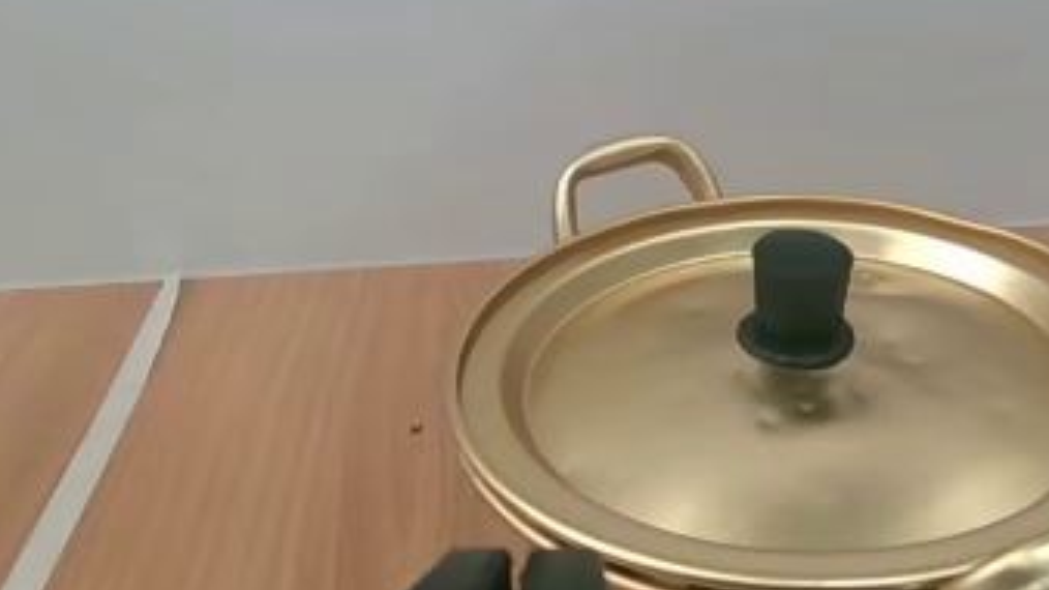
Question: Would you say the black knob is wider than 4.7 cm?
Answer: no

Question: Move the lid, not the camera: which way, horizontally, gets it centred in the image?
Answer: left

Question: To move the black knob near column 799, row 327 onto the spot where the lid near column 792, row 395 is, which way and how far in camera left/right, up/down and forward/back?
Answer: left 0.2 cm, down 1.5 cm, back 0.7 cm

